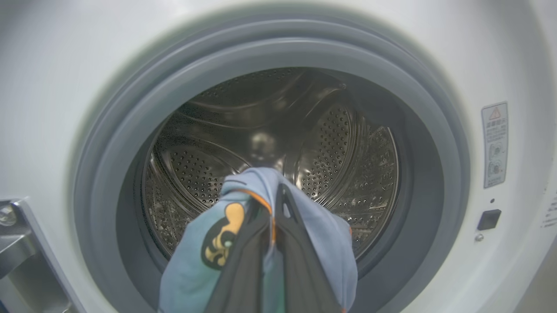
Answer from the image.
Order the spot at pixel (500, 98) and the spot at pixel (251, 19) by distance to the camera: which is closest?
spot at pixel (251, 19)
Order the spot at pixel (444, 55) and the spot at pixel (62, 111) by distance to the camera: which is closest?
spot at pixel (62, 111)
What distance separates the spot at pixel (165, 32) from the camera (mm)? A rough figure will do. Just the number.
93
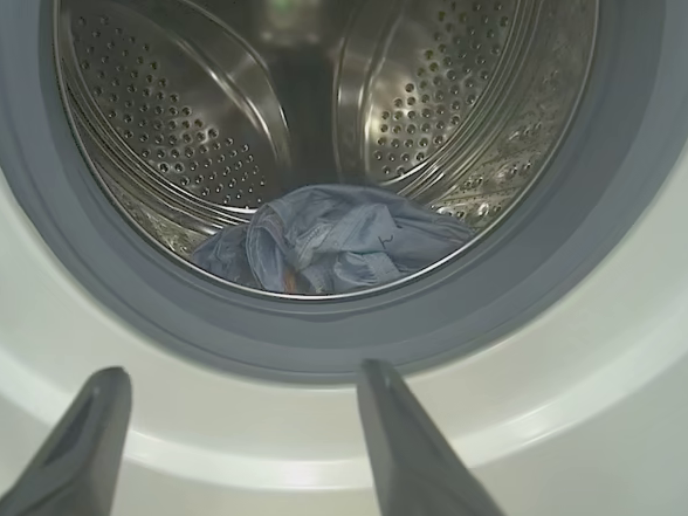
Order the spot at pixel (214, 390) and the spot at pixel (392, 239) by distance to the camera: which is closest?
spot at pixel (214, 390)
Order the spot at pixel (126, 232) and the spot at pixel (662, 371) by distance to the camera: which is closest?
spot at pixel (126, 232)
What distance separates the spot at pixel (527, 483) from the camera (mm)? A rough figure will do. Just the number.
390
